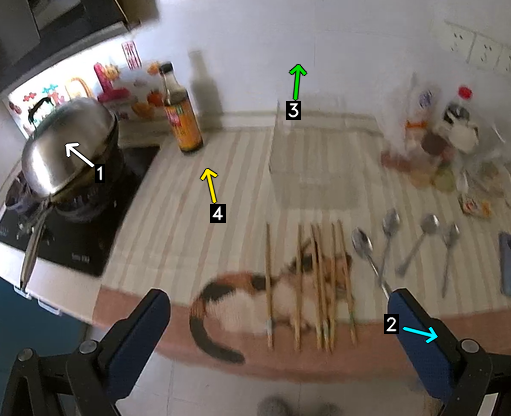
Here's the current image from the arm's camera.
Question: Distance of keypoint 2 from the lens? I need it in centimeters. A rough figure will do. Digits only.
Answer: 6

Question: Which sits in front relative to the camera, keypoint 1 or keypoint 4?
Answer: keypoint 1

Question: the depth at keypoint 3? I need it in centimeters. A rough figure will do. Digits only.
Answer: 52

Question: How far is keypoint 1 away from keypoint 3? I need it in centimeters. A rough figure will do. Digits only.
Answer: 53

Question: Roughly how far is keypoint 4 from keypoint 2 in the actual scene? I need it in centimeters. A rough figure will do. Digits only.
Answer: 58

